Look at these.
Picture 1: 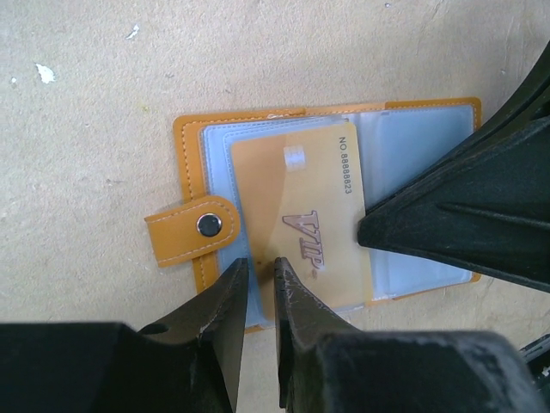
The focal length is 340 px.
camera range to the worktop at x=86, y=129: 13.2 cm
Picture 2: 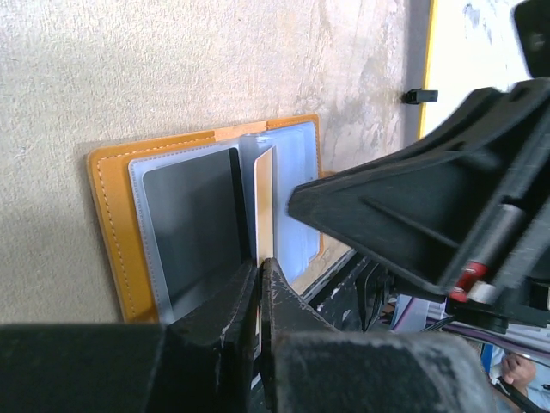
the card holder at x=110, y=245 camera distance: 11.5 cm
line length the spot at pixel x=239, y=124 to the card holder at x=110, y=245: 8.5 cm
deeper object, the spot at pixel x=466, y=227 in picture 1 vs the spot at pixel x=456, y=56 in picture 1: the spot at pixel x=456, y=56 in picture 1
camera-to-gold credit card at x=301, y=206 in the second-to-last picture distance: 15.0 cm
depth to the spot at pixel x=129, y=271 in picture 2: 12.2 cm
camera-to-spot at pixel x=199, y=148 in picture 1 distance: 14.2 cm
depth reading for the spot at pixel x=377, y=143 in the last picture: 34.6 cm
